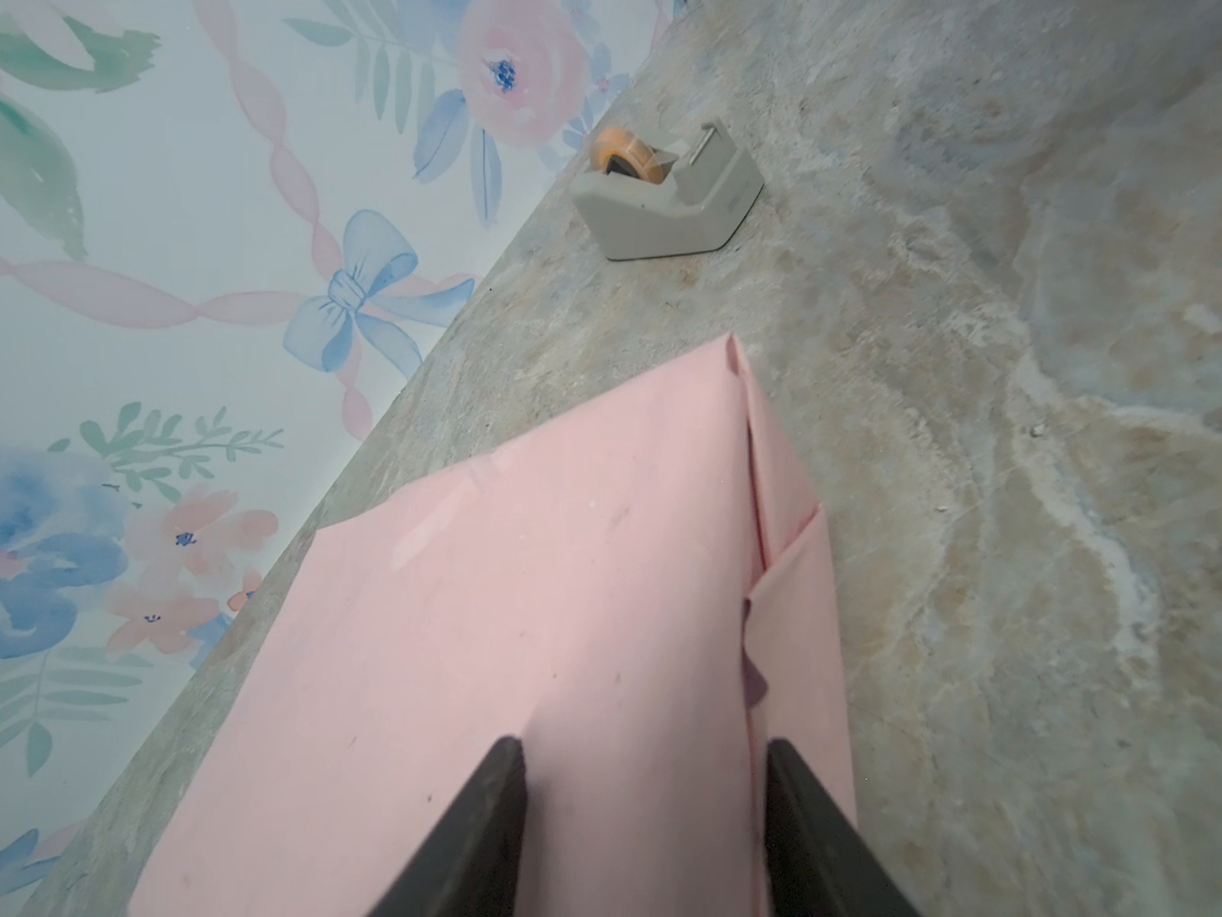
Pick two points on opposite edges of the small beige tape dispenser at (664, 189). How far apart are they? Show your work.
Real size: about 11.8 cm
Edge pixels: (573, 197), (762, 181)
Size in the image = sqrt((762 - 573)^2 + (197 - 181)^2) = 190 px
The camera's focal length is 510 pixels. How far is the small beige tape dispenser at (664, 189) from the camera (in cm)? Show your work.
Depth = focal length * real size / size in the image = 510 * 11.8 / 190 = 31.7 cm
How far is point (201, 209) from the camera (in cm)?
40.2
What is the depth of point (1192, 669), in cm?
11.0
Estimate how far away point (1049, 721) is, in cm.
11.8
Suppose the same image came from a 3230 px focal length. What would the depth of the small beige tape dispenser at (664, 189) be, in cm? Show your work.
Depth = focal length * real size / size in the image = 3230 * 11.8 / 190 = 200.6 cm
